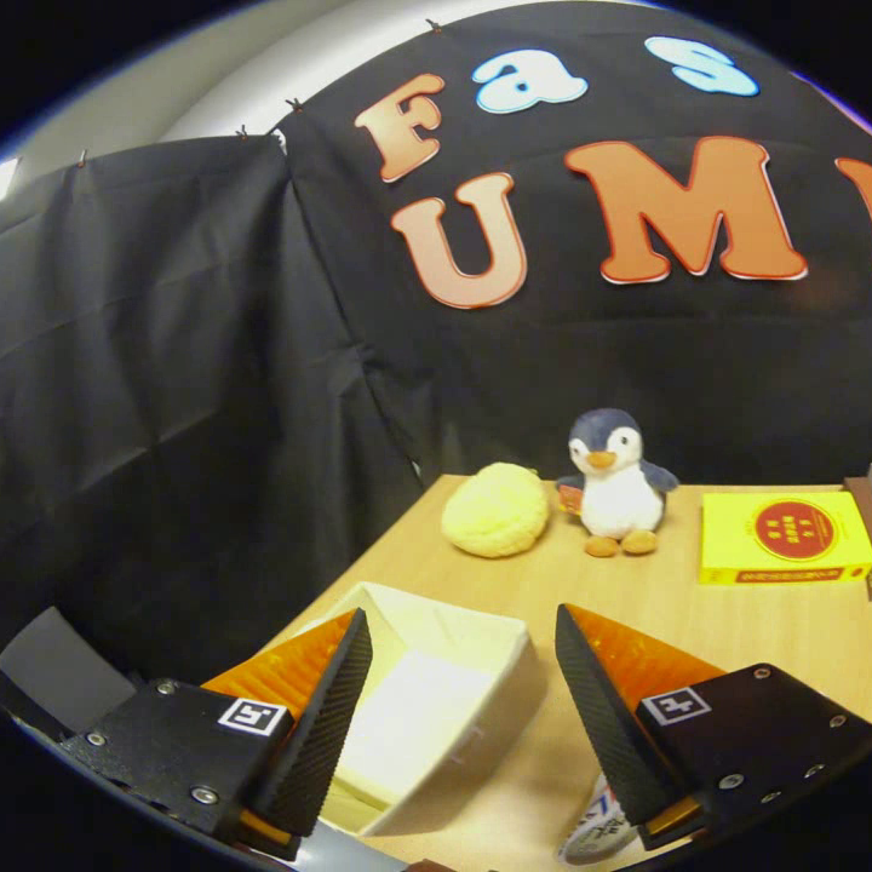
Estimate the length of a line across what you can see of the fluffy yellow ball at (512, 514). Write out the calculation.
Actual size ≈ 15.0 cm
Edge pixels: (450, 497), (548, 525)
Size in pixels = √((548 − 450)² + (525 − 497)²) = 102 px
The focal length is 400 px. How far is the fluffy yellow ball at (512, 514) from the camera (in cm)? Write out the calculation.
Depth = focal length × actual size / size in pixels = 400 × 15.0 / 102 = 58.8 cm
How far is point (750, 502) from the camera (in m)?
0.46
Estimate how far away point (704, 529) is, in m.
0.46
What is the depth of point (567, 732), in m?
0.29
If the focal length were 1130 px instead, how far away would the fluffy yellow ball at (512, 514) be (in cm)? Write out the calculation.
Depth = focal length × actual size / size in pixels = 1130 × 15.0 / 102 = 166.2 cm
